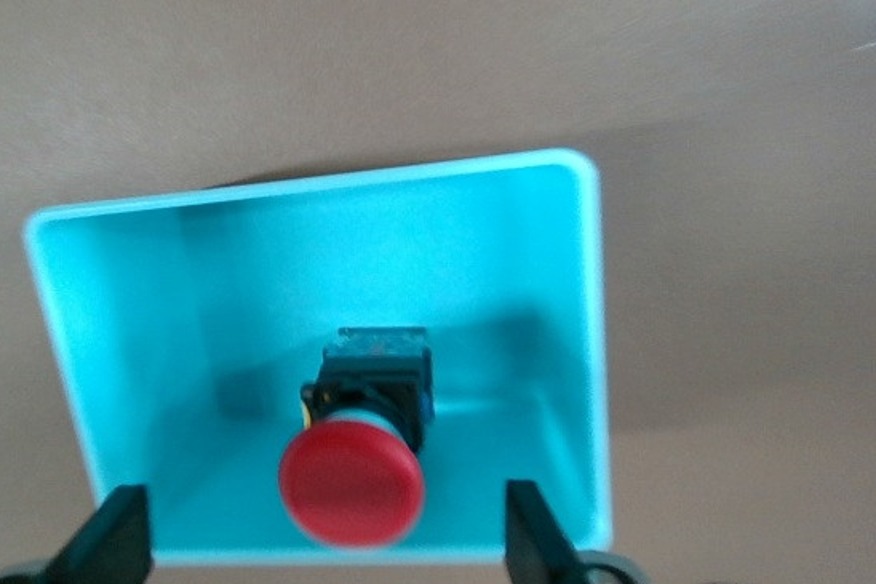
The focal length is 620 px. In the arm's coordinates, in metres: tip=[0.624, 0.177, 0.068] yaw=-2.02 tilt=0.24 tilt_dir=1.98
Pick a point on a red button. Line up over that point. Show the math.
Red button: at (350, 474)
Where the gripper would land: (330, 498)
Error right in the image ≈ 0.006 m
Error up in the image ≈ 0.011 m
Image right, in the arm's axes = (cos(yaw), sin(yaw)) = (cos(-2.02), sin(-2.02)) = (-0.434, -0.901)
Image up, in the arm's axes = (-sin(yaw), cos(yaw)) = (0.901, -0.434)
Move = error right × image right + error up × image up = 0.006 × (-0.434, -0.901) + 0.011 × (0.901, -0.434) = (0.007, -0.010) m
Goal = tip + move = (0.624, 0.177) + (0.007, -0.010) = (0.631, 0.167) m
Length of the move = √(0.007² + (-0.010)²) = 0.012 m
Lined up already (within 0.02 m)? 0.012 < 0.02, so yes
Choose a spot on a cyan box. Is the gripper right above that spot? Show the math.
Cyan box: at (157, 338)
Where the gripper would land: (330, 498)
Error right in the image ≈ -0.066 m
Error up in the image ≈ 0.028 m
Image right, in the arm's axes = (cos(yaw), sin(yaw)) = (cos(-2.02), sin(-2.02)) = (-0.434, -0.901)
Image up, in the arm's axes = (-sin(yaw), cos(yaw)) = (0.901, -0.434)
Move = error right × image right + error up × image up = -0.066 × (-0.434, -0.901) + 0.028 × (0.901, -0.434) = (0.054, 0.047) m
Goal = tip + move = (0.624, 0.177) + (0.054, 0.047) = (0.678, 0.224) m
Length of the move = √(0.054² + 0.047²) = 0.072 m
Lined up (within 0.02 m)? 0.072 ≥ 0.02, so no
